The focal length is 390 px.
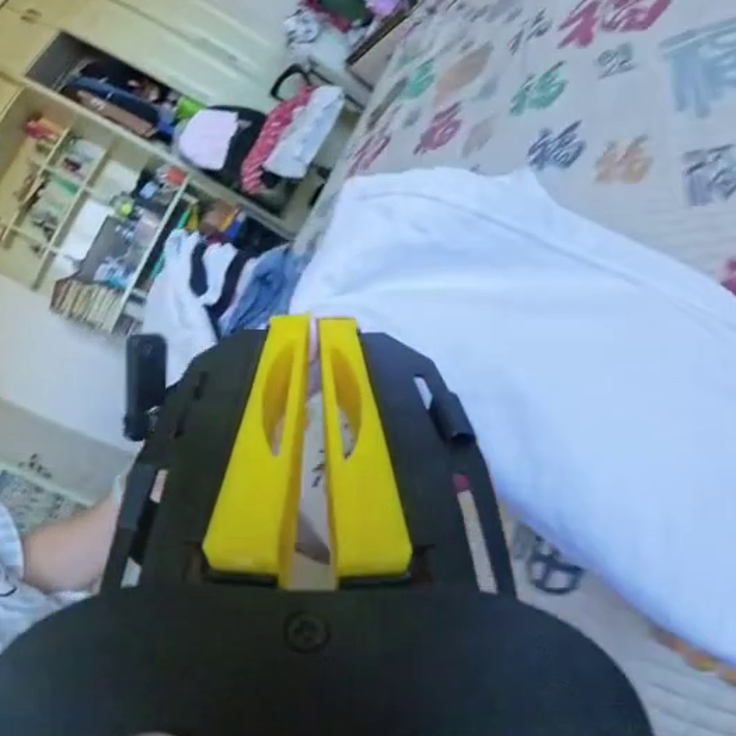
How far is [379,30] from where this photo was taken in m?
1.437

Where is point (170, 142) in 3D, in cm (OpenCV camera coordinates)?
(-123.8, -143.6, 203.8)

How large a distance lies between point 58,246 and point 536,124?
2.902 m

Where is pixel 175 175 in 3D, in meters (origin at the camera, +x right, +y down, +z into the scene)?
(-1.202, -1.214, 2.109)

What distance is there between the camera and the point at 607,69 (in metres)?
0.359

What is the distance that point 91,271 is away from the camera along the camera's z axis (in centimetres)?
212.5

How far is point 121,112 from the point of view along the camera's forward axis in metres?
1.790

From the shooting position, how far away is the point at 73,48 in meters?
1.528

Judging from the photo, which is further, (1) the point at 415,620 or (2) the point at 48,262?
(2) the point at 48,262

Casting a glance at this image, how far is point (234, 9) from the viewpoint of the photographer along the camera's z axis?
6.156ft

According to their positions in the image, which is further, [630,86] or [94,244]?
[94,244]

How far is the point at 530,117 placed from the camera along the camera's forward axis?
1.489ft

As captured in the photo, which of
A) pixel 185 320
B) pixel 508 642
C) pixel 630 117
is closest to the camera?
pixel 508 642

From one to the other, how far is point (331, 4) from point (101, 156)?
1.811m

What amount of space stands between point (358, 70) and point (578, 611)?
2241mm

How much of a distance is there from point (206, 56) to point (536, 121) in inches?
101.22

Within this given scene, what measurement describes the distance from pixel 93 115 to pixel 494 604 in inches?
111.36

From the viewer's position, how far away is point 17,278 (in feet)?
6.497

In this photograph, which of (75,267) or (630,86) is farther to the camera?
(75,267)

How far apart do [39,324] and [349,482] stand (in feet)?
9.866

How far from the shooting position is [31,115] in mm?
1635

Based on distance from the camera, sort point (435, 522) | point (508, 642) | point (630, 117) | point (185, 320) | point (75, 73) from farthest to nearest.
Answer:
point (75, 73)
point (185, 320)
point (630, 117)
point (435, 522)
point (508, 642)

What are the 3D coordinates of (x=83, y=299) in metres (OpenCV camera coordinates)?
(-1.754, -0.400, 2.001)
